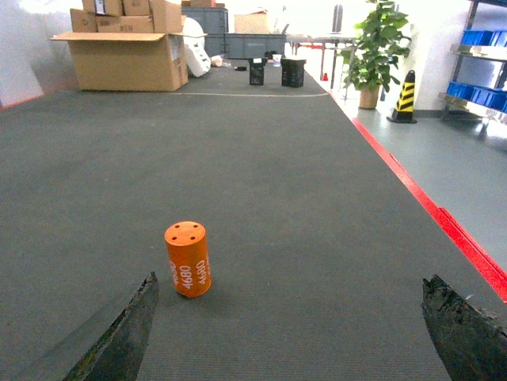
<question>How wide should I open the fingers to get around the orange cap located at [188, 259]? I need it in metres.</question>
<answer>0.043 m</answer>
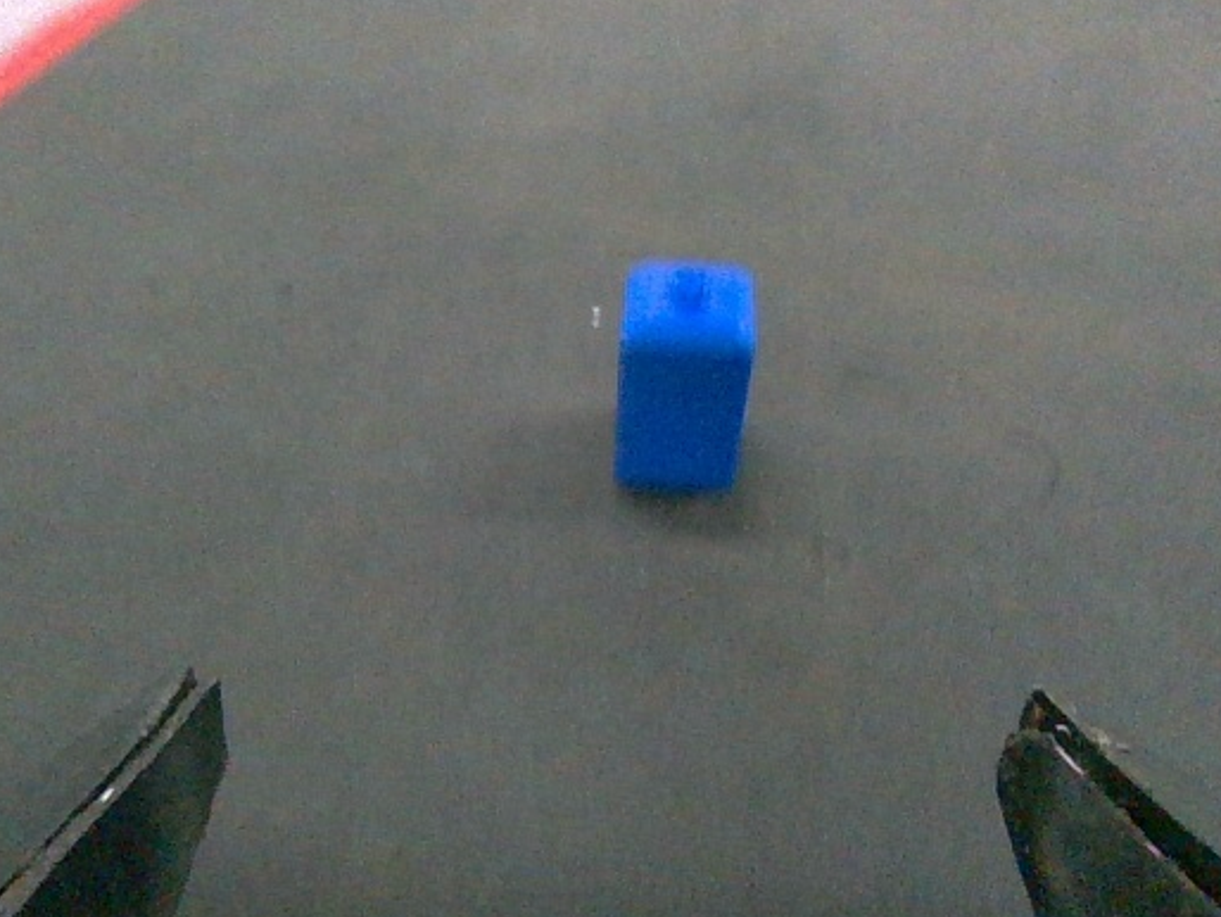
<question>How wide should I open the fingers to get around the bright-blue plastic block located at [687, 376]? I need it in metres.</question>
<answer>0.044 m</answer>
